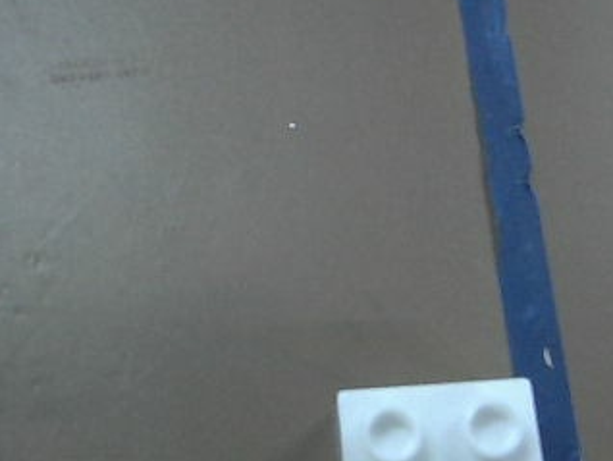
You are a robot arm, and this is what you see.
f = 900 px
please estimate depth for point (x=328, y=267)
Answer in a sentence.

It's roughly 17.5 cm from the lens.

point (x=211, y=419) further than 10 cm from cam
Return a boolean.

true

How far is point (x=583, y=409) from me, looking through this camera? Answer in a sentence.

Point (x=583, y=409) sits about 16.7 cm away.

How far apart, point to point, are point (x=211, y=419) and point (x=369, y=444)? Answer in a sentence.

They're about 3.5 cm apart.

please estimate depth for point (x=62, y=166)
Answer in a sentence.

Point (x=62, y=166) sits about 18.1 cm away.

Report the depth value at point (x=319, y=211). Tell me briefly.

Depth: 17.9 cm.

Camera-to-point (x=369, y=444) range? Tell me briefly.

Looks like 14.4 cm.

